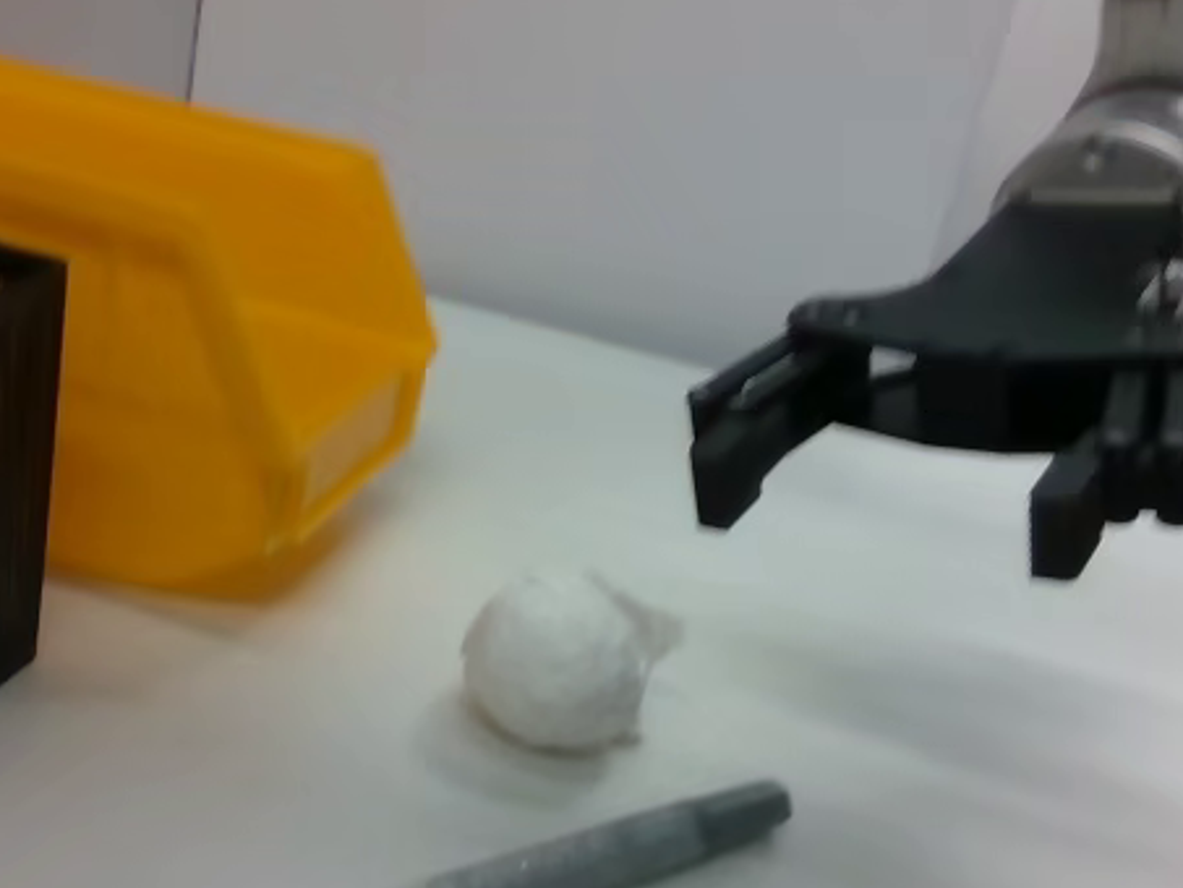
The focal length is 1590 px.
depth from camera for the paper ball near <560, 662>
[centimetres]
40.7
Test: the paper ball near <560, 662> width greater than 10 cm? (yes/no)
No.
